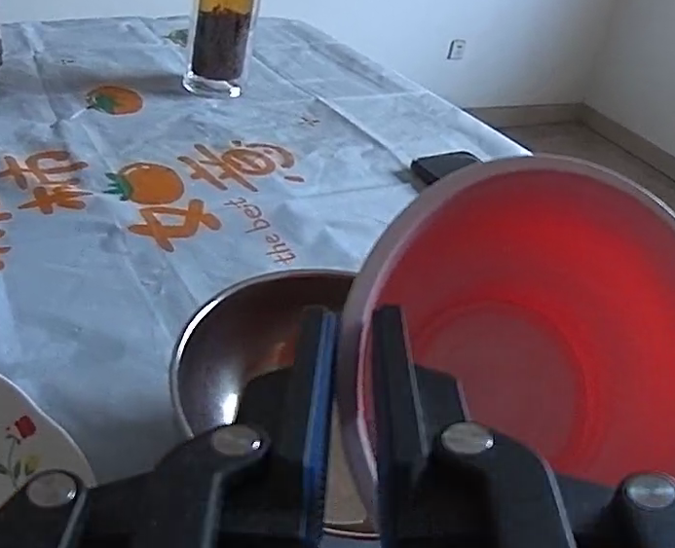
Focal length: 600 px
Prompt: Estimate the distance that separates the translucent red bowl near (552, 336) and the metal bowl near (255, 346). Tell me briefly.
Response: Best guess: 11.5 cm.

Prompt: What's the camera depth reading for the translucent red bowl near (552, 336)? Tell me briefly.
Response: Its depth is about 18.1 cm.

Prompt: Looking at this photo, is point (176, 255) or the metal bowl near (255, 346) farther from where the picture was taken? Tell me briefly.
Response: Point (176, 255) is farther.

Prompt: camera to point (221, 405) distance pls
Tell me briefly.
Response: About 21.9 cm.

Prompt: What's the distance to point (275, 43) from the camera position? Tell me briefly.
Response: It's about 72.0 cm away.

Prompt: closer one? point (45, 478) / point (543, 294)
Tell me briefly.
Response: Point (45, 478) is closer to the camera.

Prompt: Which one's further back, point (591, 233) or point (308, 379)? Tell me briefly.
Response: It's point (591, 233).

